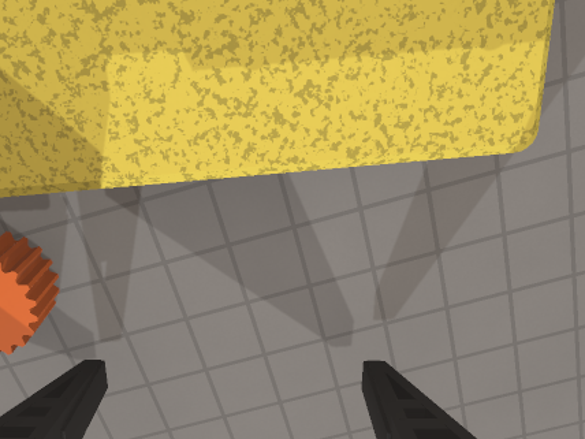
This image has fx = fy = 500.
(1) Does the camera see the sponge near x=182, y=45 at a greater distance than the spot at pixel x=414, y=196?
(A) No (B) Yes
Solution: (A) No
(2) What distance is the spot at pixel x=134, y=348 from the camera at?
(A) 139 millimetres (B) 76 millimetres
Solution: (A) 139 millimetres
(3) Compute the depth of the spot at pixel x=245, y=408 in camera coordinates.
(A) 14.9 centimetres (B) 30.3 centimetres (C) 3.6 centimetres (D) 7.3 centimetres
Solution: (A) 14.9 centimetres
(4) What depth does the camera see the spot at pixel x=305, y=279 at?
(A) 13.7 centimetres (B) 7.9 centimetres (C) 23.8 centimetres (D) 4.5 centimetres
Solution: (A) 13.7 centimetres
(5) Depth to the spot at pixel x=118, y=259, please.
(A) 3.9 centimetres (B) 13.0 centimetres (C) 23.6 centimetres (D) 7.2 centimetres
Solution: (B) 13.0 centimetres
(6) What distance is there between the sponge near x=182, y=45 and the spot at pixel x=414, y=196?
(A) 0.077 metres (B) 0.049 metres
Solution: (A) 0.077 metres
